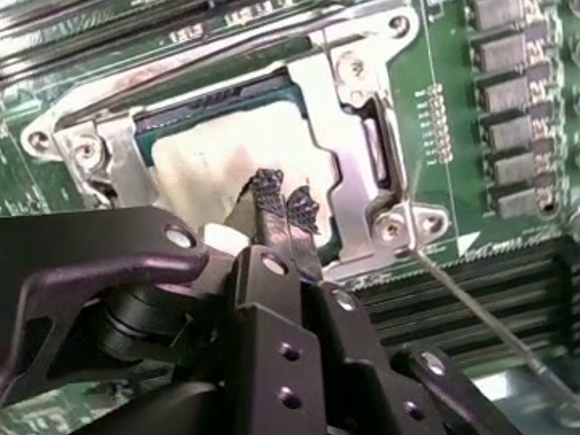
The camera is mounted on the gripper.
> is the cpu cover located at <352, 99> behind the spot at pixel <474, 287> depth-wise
No.
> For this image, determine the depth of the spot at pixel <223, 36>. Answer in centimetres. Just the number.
15.4
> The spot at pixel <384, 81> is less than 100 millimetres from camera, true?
No.
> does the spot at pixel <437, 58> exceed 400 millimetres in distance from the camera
No.
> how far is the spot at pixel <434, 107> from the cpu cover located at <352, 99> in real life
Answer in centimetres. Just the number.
2.2
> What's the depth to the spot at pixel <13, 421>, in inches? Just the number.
8.2
